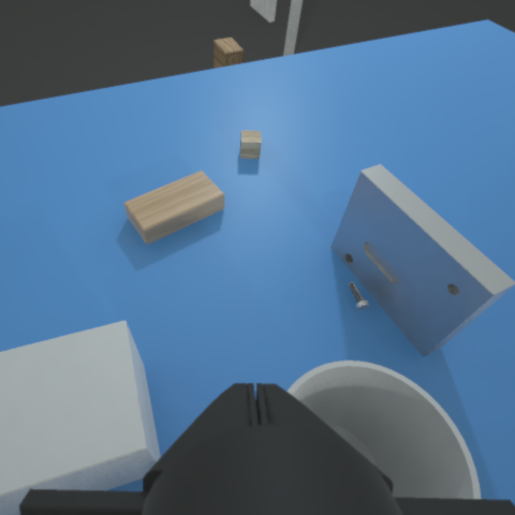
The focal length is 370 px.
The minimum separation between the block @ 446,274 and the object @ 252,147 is 6.3 inches.
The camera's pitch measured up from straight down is 38°.
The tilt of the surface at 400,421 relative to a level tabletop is 87°.
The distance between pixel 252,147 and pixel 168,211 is 6.0 inches.
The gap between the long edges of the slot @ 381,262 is 0.6 inches.
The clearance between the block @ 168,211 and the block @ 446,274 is 4.9 inches.
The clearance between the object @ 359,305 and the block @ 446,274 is 0.4 inches.
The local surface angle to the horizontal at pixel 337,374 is 88°.
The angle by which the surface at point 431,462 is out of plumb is 3°.
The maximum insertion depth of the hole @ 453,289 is 0.2 inches.
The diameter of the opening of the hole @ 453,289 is 0.4 inches.
